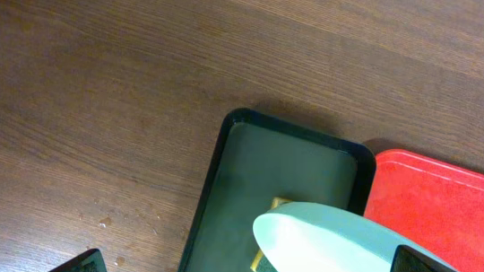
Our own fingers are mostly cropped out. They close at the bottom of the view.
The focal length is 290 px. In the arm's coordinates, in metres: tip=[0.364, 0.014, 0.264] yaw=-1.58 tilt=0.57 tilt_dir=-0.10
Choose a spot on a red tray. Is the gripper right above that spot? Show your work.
Red tray: at (463, 213)
Going straight down, the gripper lands at: (236, 210)
Error right in the image ≈ 0.302 m
Error up in the image ≈ -0.003 m
Image right, in the arm's axes = (cos(yaw), sin(yaw)) = (cos(-1.58), sin(-1.58)) = (-0.009, -1.000)
Image up, in the arm's axes = (-sin(yaw), cos(yaw)) = (1.000, -0.009)
Move = error right * image right + error up * image up = 0.302 * (-0.009, -1.000) + (-0.003) * (1.000, -0.009) = (-0.006, -0.302) m
Goal = tip + move = (0.364, 0.014) + (-0.006, -0.302) = (0.358, -0.288) m
Length of the move = sqrt((-0.006)^2 + (-0.302)^2) = 0.302 m
Lined up (within 0.02 m)? 0.302 >= 0.02, so no
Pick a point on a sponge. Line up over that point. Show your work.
Sponge: at (261, 267)
Going straight down, the gripper lands at: (236, 210)
Error right in the image ≈ 0.030 m
Error up in the image ≈ -0.065 m
Image right, in the arm's axes = (cos(yaw), sin(yaw)) = (cos(-1.58), sin(-1.58)) = (-0.009, -1.000)
Image up, in the arm's axes = (-sin(yaw), cos(yaw)) = (1.000, -0.009)
Move = error right * image right + error up * image up = 0.030 * (-0.009, -1.000) + (-0.065) * (1.000, -0.009) = (-0.065, -0.029) m
Goal = tip + move = (0.364, 0.014) + (-0.065, -0.029) = (0.299, -0.015) m
Length of the move = sqrt((-0.065)^2 + (-0.029)^2) = 0.071 m
Lined up to begin with (within 0.02 m)? 0.071 >= 0.02, so no
